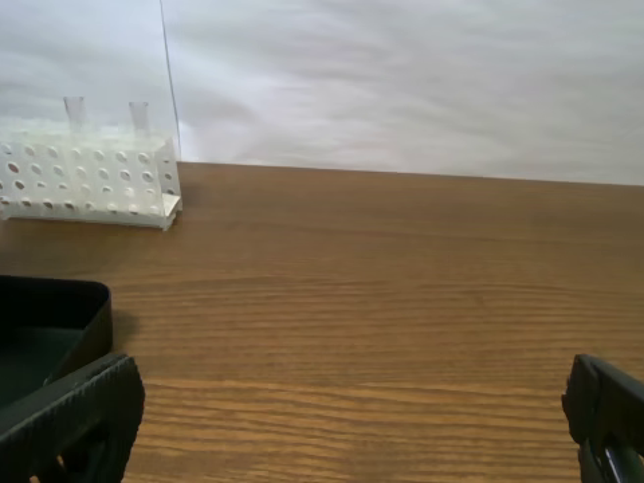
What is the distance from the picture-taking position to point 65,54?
22.14 inches

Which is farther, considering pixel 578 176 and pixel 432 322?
pixel 578 176

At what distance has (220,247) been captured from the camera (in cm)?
45.3

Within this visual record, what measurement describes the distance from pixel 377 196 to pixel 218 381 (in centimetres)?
33.0

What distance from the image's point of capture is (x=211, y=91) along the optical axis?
581mm

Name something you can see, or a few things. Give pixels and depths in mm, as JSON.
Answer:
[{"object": "pale wall", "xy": [463, 81], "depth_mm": 562}, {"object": "tray", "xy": [18, 322], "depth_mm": 347}]

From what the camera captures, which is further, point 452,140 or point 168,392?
point 452,140

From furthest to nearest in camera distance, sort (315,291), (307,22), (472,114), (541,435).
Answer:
(472,114), (307,22), (315,291), (541,435)

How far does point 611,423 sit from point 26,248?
49.7 centimetres

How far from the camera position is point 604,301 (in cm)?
39.7

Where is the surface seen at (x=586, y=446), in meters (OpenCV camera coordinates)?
(0.052, 0.040, 0.082)

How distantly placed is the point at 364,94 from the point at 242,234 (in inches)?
10.02

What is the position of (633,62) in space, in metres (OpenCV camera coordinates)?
(0.407, -0.234, 0.540)

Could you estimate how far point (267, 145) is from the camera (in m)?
0.617

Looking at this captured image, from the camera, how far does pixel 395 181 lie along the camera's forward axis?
604 millimetres

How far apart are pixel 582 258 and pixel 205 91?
0.500 meters

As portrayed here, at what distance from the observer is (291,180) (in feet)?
1.948

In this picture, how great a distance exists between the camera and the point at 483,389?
12.06 inches
